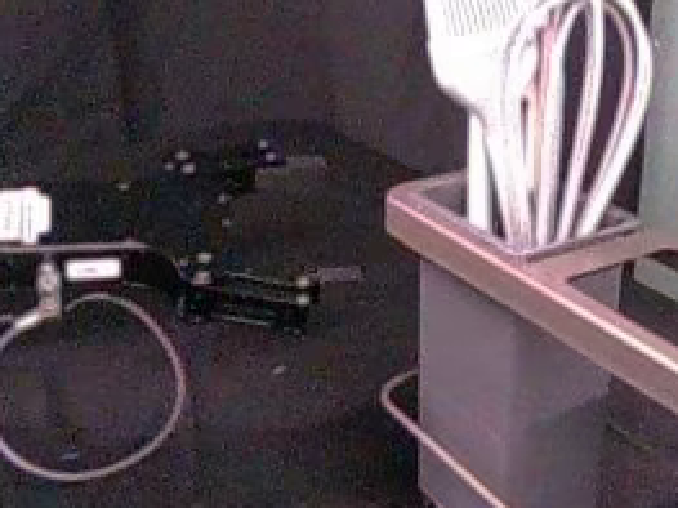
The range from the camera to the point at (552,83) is 12.4 in.
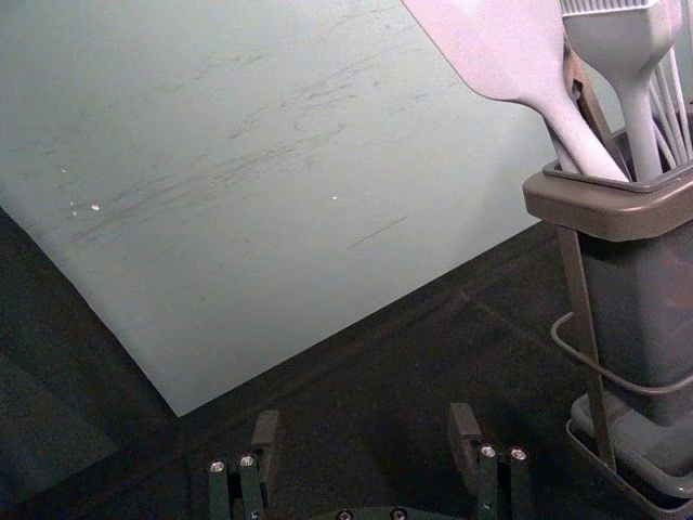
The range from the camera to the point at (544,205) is 7.0 in.
